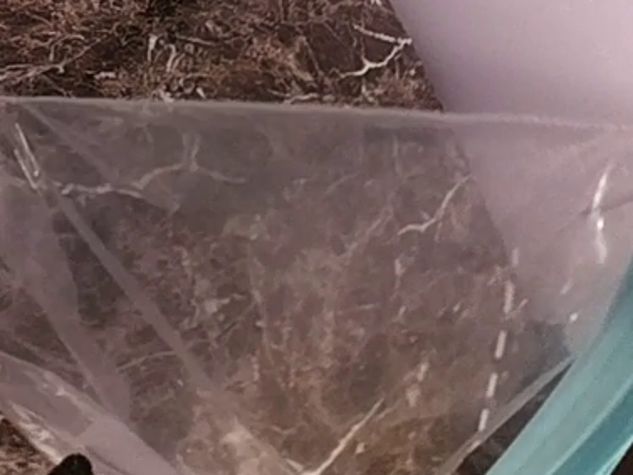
**Question:** Out of point (523, 114) and point (133, 314), which is closer in?
**Answer:** point (133, 314)

**Question:** Which one is farther, camera-wise: point (120, 32) or point (338, 19)?
**Answer:** point (338, 19)

**Question:** Tell me whether point (381, 108) is closer to the camera than point (511, 114). (Y/N)
**Answer:** Y

**Question:** what's the real distance point (289, 165) to point (511, 114)
**Answer:** 38.3 cm

**Question:** Guess how far point (289, 165) is from the lens.
**Answer:** 42.2 cm

